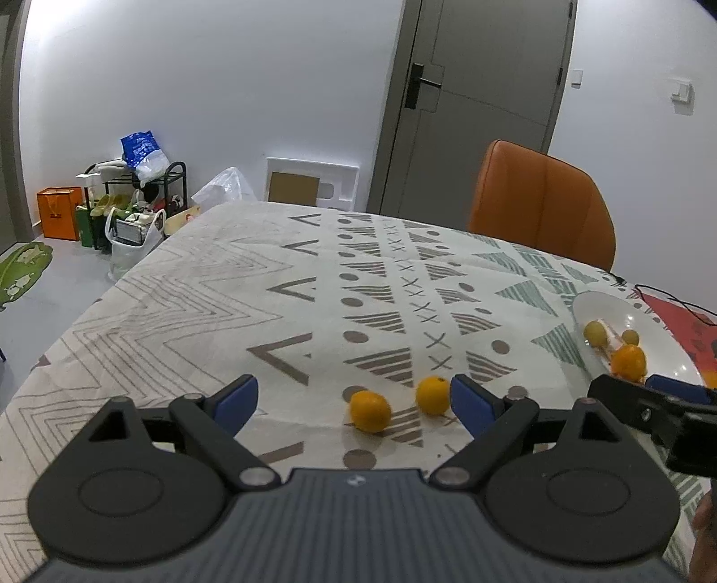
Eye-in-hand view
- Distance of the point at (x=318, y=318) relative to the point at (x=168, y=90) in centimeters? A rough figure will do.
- The Euclidean distance from the point at (x=168, y=90) to the point at (x=318, y=318) measures 177 centimeters.
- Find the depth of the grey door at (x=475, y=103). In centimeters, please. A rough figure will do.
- Measured from the camera, the grey door at (x=475, y=103) is 133 centimeters away.
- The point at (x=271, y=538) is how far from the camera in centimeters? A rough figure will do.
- The distance between the lens and the point at (x=271, y=538) is 4 centimeters.
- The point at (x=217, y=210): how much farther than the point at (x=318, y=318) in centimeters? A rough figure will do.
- From the viewpoint, the point at (x=217, y=210) is farther than the point at (x=318, y=318) by approximately 17 centimeters.
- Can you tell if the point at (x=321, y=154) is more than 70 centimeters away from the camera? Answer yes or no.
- yes
